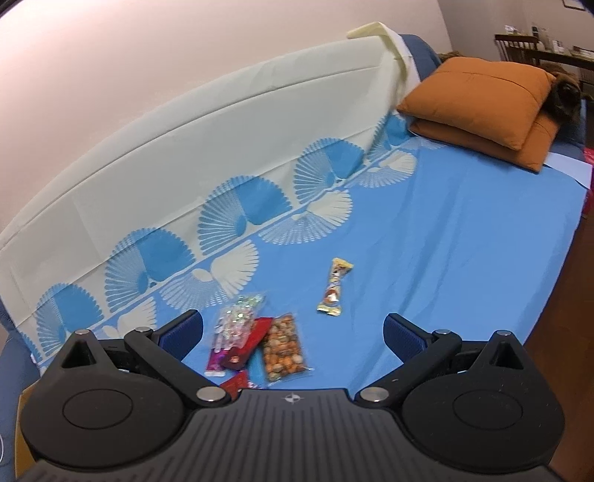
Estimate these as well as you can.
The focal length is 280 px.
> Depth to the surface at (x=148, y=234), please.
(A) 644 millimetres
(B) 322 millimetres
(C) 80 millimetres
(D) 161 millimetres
A
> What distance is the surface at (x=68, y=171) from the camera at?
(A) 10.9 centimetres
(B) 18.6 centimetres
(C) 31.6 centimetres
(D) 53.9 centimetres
D
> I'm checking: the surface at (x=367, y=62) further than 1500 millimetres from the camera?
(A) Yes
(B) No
B
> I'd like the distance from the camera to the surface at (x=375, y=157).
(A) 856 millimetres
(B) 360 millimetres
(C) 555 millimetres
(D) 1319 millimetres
A
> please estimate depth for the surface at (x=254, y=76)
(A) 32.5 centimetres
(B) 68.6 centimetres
B
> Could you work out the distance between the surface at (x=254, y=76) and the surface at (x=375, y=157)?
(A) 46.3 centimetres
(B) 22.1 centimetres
A
